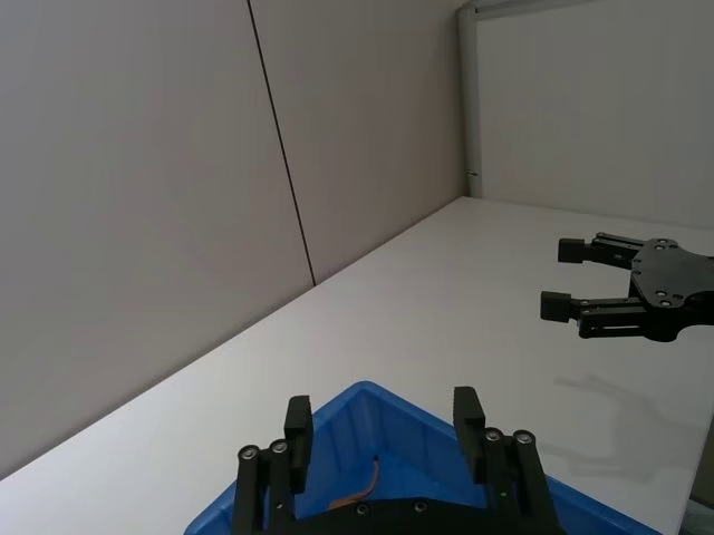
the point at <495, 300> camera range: 57.9 centimeters.
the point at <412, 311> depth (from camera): 58.2 centimeters.
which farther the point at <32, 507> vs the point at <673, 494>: The point at <32, 507>.
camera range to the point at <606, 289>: 56.1 centimeters.
